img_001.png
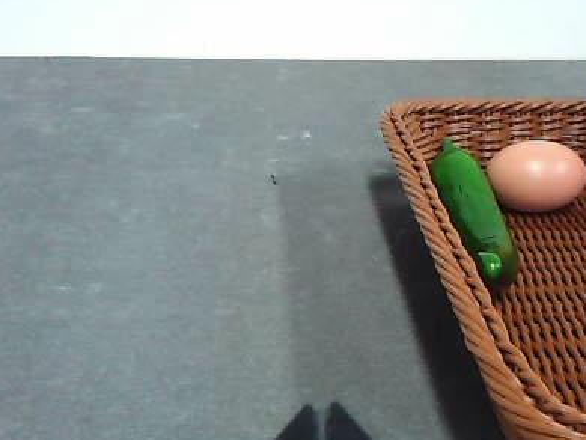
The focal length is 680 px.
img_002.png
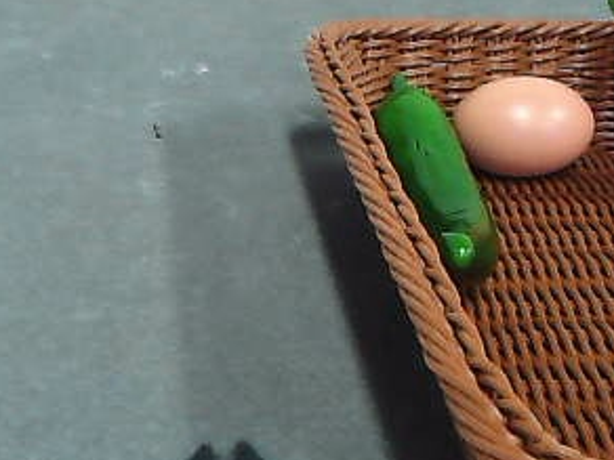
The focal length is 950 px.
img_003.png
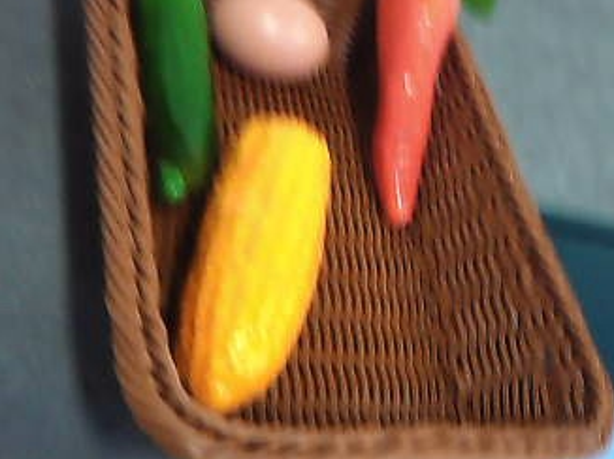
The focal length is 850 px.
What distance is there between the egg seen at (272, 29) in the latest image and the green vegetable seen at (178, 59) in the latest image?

7.3 cm

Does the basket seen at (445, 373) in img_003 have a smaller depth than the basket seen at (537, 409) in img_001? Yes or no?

No

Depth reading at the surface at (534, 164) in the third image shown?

54.1 cm

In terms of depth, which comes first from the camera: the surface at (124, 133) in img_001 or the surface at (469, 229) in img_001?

The surface at (469, 229) in img_001

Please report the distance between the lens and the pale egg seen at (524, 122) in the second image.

43.9 cm

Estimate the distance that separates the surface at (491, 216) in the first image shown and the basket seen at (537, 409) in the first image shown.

15.9 cm

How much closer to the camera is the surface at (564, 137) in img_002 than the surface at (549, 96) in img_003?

16.5 cm

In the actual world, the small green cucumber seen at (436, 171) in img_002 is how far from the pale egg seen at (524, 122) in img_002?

8.1 cm

